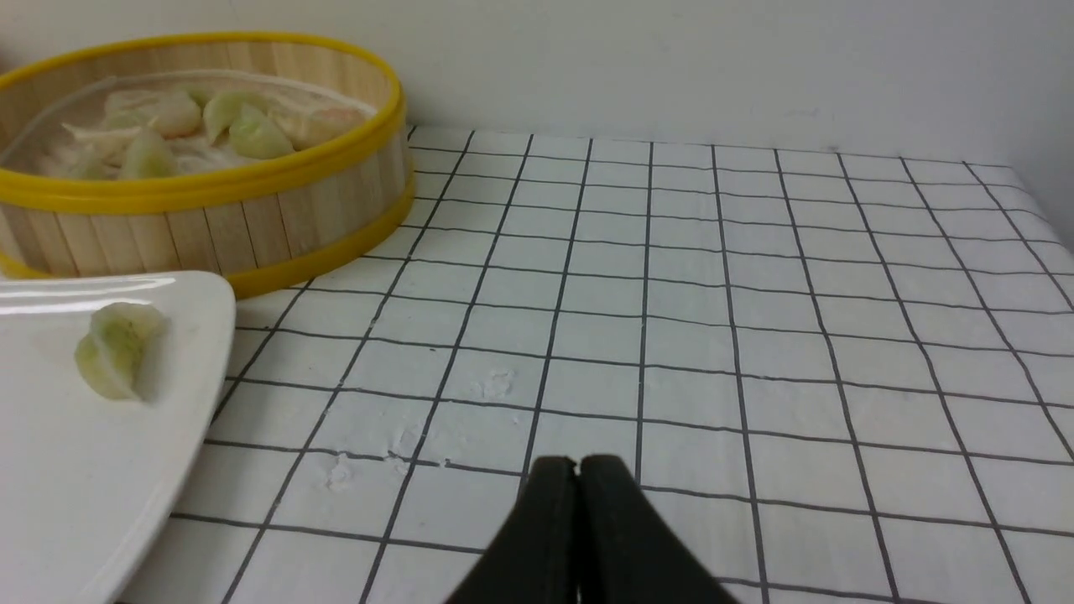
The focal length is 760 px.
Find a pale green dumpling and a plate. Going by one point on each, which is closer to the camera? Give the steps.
Pale green dumpling: pixel (258, 141), depth ≈ 48.1 cm
Plate: pixel (98, 454), depth ≈ 31.6 cm
Comparison: 31.6 < 48.1
Answer: plate
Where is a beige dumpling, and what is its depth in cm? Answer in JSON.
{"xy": [151, 162], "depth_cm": 44.0}
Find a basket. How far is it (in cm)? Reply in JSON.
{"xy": [270, 221], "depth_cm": 40.3}
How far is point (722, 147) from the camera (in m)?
0.593
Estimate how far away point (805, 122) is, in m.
0.575
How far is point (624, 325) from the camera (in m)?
0.401
